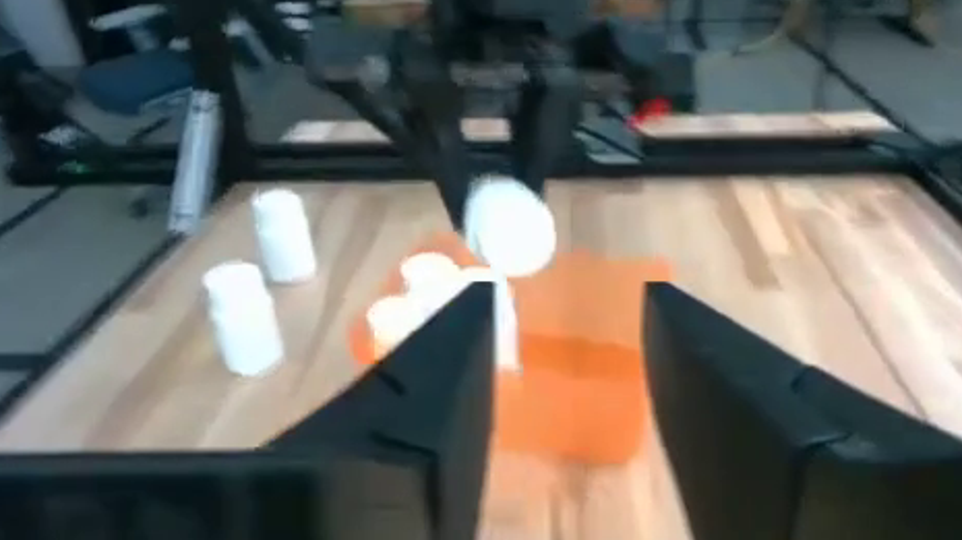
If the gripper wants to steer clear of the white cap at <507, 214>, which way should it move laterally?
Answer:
right
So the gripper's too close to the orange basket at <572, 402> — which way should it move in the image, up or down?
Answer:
up
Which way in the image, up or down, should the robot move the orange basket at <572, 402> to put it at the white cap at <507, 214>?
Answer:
up
